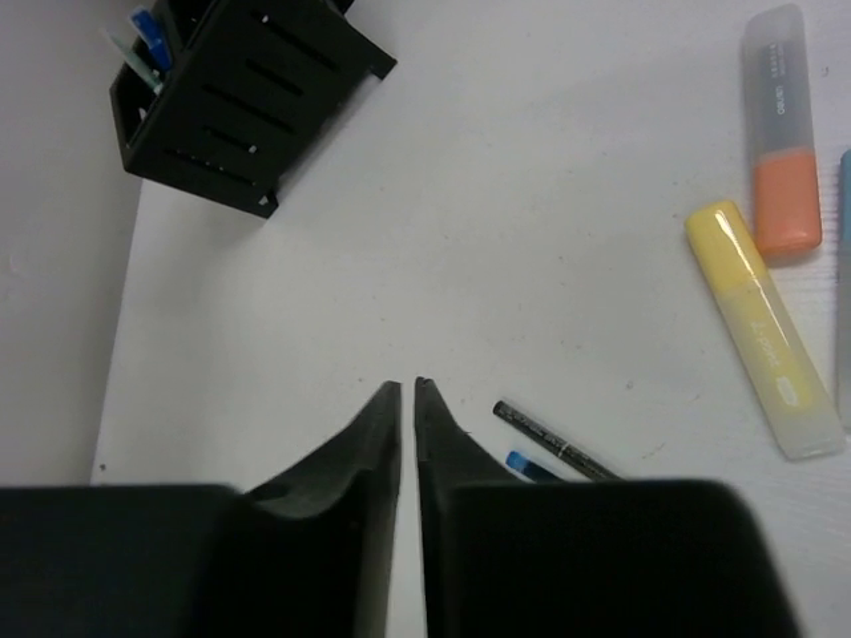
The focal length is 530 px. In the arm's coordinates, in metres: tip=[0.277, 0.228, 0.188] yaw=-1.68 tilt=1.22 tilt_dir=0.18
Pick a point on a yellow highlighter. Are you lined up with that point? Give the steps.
Yellow highlighter: pixel (795, 402)
Where the gripper would land if lowered vertically: (615, 418)
Gap right in the image ≈ 0.080 m
Gap up in the image ≈ 0.001 m
Image right, in the arm's axes = (cos(yaw), sin(yaw)) = (cos(-1.68), sin(-1.68)) = (-0.109, -0.994)
Image up, in the arm's axes = (-sin(yaw), cos(yaw)) = (0.994, -0.109)
Move = gap right × image right + gap up × image up = 0.080 × (-0.109, -0.994) + 0.001 × (0.994, -0.109) = (-0.008, -0.080) m
Target = tip + move = (0.277, 0.228) + (-0.008, -0.080) = (0.269, 0.148) m
Distance to move = √((-0.008)² + (-0.080)²) = 0.080 m
Lined up (within 0.02 m)? 0.080 ≥ 0.02, so no
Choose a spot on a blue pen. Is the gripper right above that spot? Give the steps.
Blue pen: pixel (149, 29)
Where the gripper would land if lowered vertically: (615, 418)
Gap right in the image ≈ -0.264 m
Gap up in the image ≈ 0.291 m
Image right, in the arm's axes = (cos(yaw), sin(yaw)) = (cos(-1.68), sin(-1.68)) = (-0.109, -0.994)
Image up, in the arm's axes = (-sin(yaw), cos(yaw)) = (0.994, -0.109)
Move = gap right × image right + gap up × image up = -0.264 × (-0.109, -0.994) + 0.291 × (0.994, -0.109) = (0.318, 0.231) m
Target = tip + move = (0.277, 0.228) + (0.318, 0.231) = (0.595, 0.459) m
Distance to move = √(0.318² + 0.231²) = 0.393 m
Lined up (within 0.02 m)? 0.393 ≥ 0.02, so no
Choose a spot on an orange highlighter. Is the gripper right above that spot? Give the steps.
Orange highlighter: pixel (787, 222)
Where the gripper would land if lowered vertically: (615, 418)
Gap right in the image ≈ 0.090 m
Gap up in the image ≈ 0.076 m
Image right, in the arm's axes = (cos(yaw), sin(yaw)) = (cos(-1.68), sin(-1.68)) = (-0.109, -0.994)
Image up, in the arm's axes = (-sin(yaw), cos(yaw)) = (0.994, -0.109)
Move = gap right × image right + gap up × image up = 0.090 × (-0.109, -0.994) + 0.076 × (0.994, -0.109) = (0.066, -0.098) m
Target = tip + move = (0.277, 0.228) + (0.066, -0.098) = (0.343, 0.130) m
Distance to move = √(0.066² + (-0.098)²) = 0.118 m
Lined up (within 0.02 m)? 0.118 ≥ 0.02, so no
